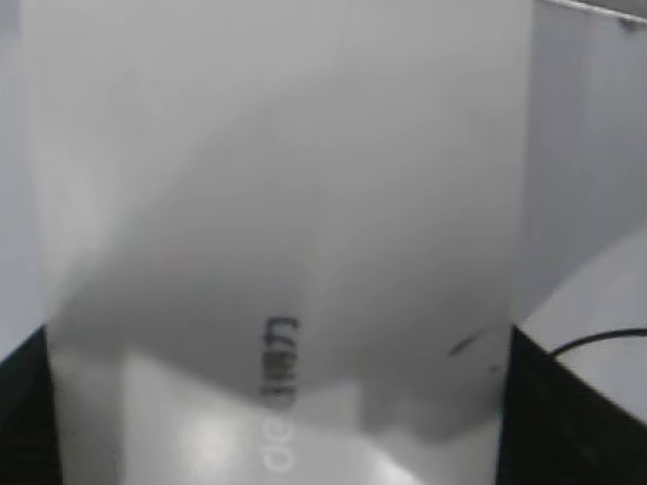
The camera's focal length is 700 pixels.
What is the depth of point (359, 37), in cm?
7.8
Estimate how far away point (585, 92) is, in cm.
10.4
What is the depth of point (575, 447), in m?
0.076
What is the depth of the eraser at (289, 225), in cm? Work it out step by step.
True span ~ 5.9 cm
Edges: (43, 225), (518, 225)
Apparent span = 518 - 43 = 475 px
Distance = focal length * true span / apparent span = 700 * 5.9 / 475 = 8.7 cm
